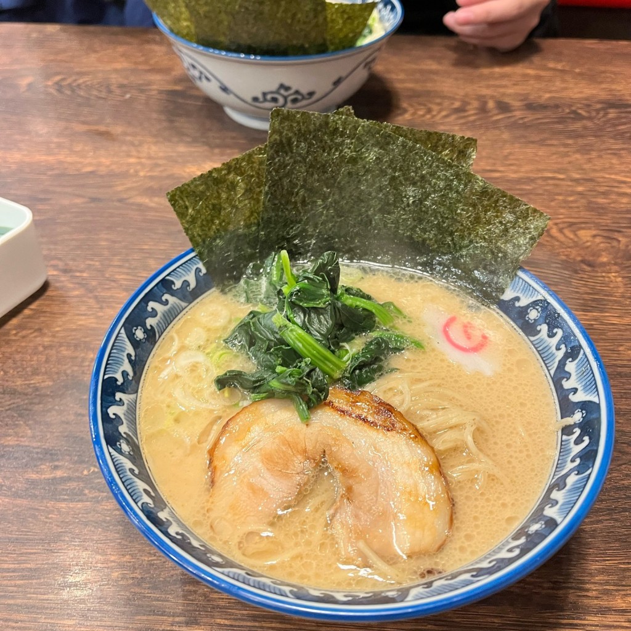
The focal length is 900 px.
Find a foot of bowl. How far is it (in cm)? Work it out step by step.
Position in the image: (257, 120)
Edge pixels: (232, 119), (336, 108)
Span in pixels = √((336 - 232)² + (119 - 108)²) = 105 px
Physical span ≈ 7.8 cm
Distance from the camera = focal length × physical span / span in pixels = 900 × 7.8 / 105 = 66.9 cm
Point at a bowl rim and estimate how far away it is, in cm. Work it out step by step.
Position in the image: (338, 607)
Edge pixels: (103, 475), (584, 513)
Span in pixels = √((584 - 103)² + (513 - 475)²) = 482 px
Physical span ≈ 18.5 cm
Distance from the camera = focal length × physical span / span in pixels = 900 × 18.5 / 482 = 34.5 cm
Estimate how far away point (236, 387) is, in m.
0.454
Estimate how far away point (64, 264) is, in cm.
55.4
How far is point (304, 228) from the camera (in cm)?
52.1
